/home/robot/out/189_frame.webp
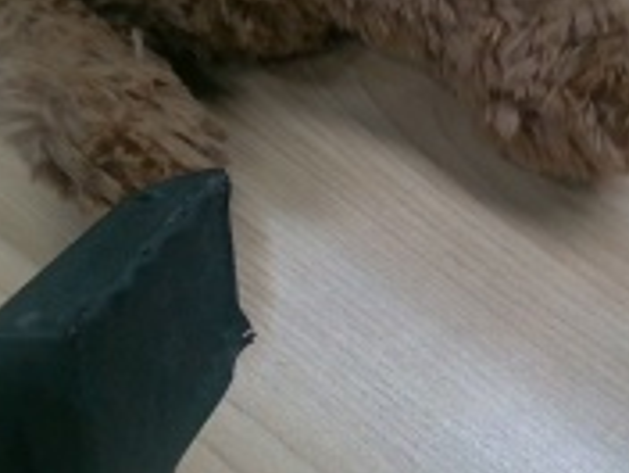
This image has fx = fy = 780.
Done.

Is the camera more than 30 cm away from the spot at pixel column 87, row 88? no
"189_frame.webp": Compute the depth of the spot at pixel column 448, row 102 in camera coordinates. around 23.5 cm
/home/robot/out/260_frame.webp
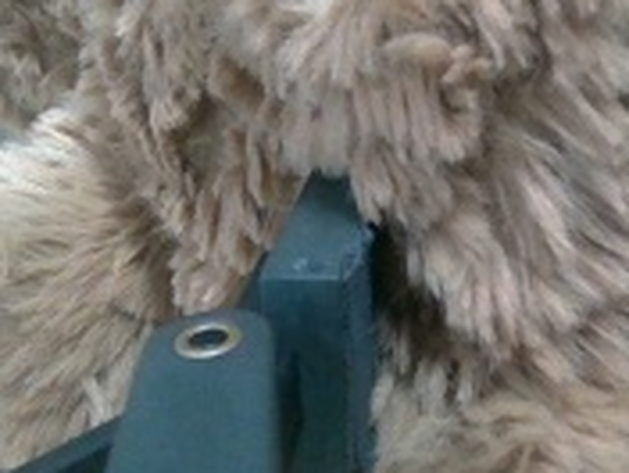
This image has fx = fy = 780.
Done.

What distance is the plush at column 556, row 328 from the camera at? around 7.6 cm
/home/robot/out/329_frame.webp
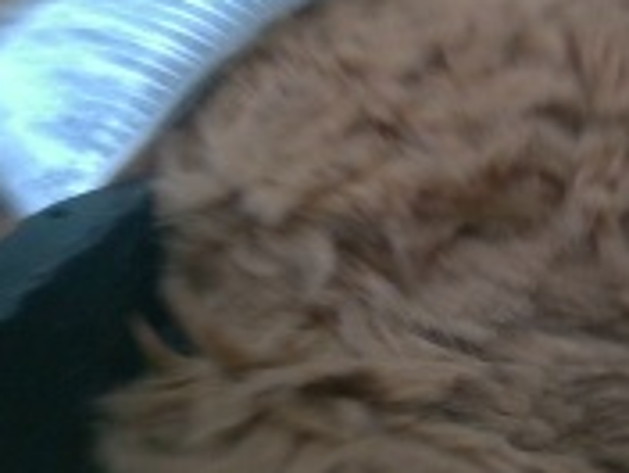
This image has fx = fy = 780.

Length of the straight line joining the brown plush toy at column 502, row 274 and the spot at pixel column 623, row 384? around 1.6 cm
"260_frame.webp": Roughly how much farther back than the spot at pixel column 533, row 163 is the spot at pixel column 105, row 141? around 3.6 cm
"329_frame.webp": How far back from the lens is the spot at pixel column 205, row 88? around 9.6 cm
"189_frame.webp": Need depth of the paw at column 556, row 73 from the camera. around 17.8 cm
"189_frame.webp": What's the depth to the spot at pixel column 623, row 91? around 17.3 cm
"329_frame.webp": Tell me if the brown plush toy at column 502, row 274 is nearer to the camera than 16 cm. yes
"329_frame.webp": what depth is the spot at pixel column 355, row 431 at around 7.4 cm
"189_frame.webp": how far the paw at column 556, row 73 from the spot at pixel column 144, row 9 around 12.2 cm
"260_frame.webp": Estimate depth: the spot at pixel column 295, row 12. around 7.7 cm
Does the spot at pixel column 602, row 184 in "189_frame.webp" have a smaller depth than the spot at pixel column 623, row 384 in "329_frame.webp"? no
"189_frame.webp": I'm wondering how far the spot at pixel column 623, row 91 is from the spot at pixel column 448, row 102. around 7.0 cm
